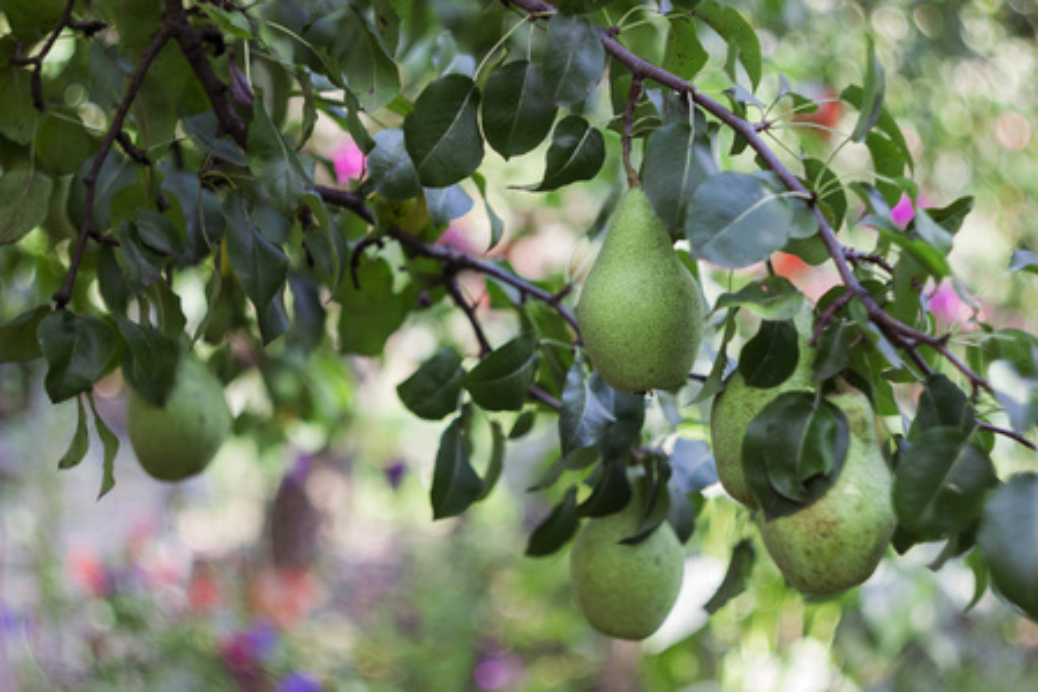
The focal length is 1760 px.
Between the thin twig at pixel <104, 155> and the pear stem, the bigger item is the thin twig.
The span of the green leaf at pixel <743, 220> from edge to edge is 39mm.
Measured in 3D, the distance from the green leaf at pixel <743, 220> to the green pear at pixel <640, 303> is 94mm.
For the thin twig at pixel <104, 155>, the width is 5mm.
A gripper closing on the green pear at pixel <640, 303> needs an opening of about 57mm.
A ruler laid along the ripe pear at pixel <840, 515> would read about 90mm.
The breadth of the ripe pear at pixel <840, 515> is about 56mm.
